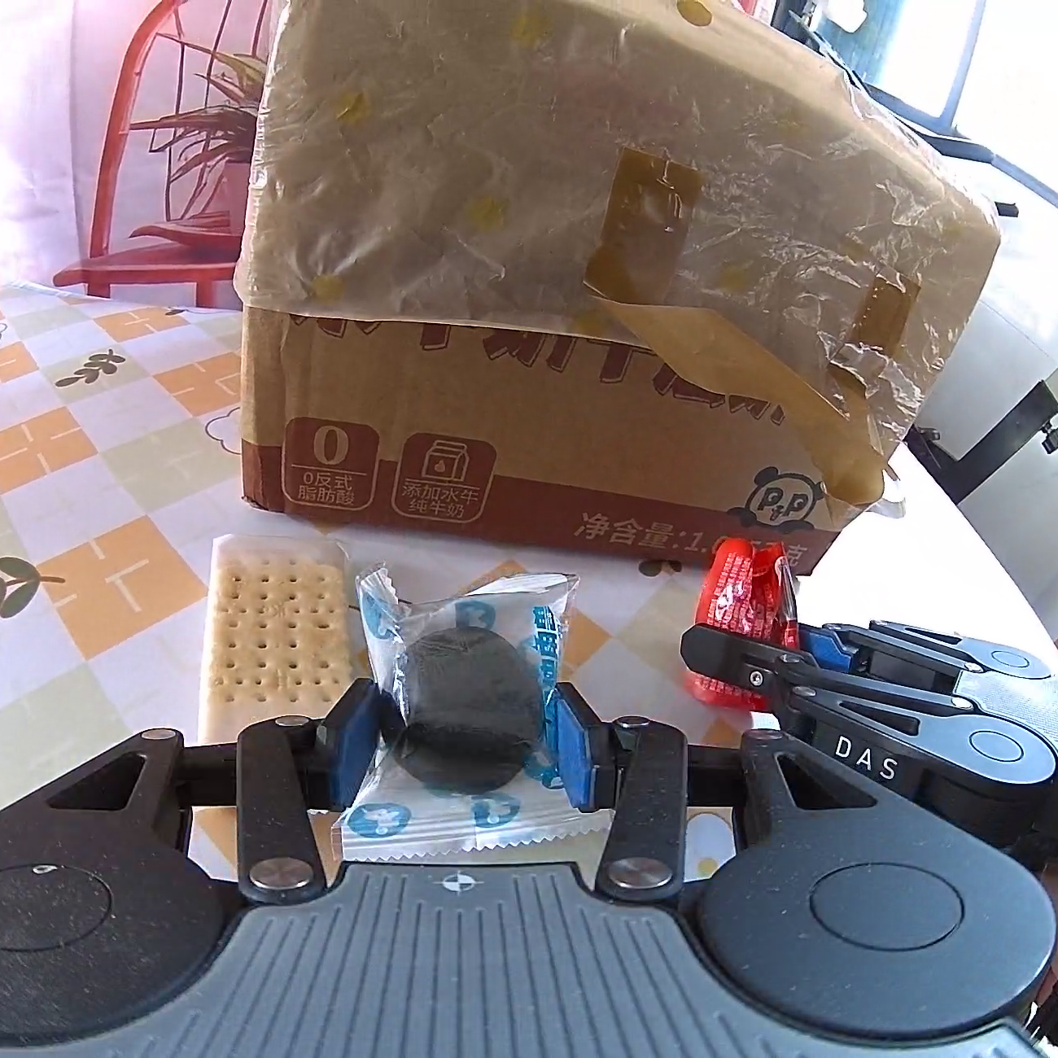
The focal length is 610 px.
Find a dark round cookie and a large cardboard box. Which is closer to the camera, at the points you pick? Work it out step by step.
Dark round cookie: at (469, 736), depth ≈ 13.8 cm
Large cardboard box: at (469, 431), depth ≈ 22.1 cm
Compare the depths: 13.8 < 22.1
Answer: dark round cookie
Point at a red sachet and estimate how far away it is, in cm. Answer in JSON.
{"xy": [749, 592], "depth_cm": 20.8}
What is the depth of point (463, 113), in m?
0.14
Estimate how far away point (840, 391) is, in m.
0.21
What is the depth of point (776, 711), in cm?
17.1
